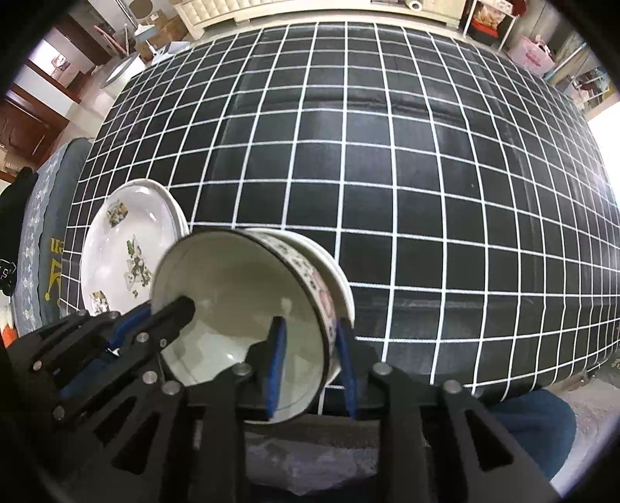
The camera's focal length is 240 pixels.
**Report the depth value at the spot at pixel (438,366).**
Maybe 185 millimetres.

**Please tell me the depth of the spot at pixel (254,147) as seen from the camera.**
Roughly 233 millimetres from the viewpoint.

**How far does the spot at pixel (147,110) lie from the point of view of this shot?**
Approximately 276 millimetres.

**Along the viewing direction, how far away is the spot at pixel (286,218)?**
Close to 219 millimetres.

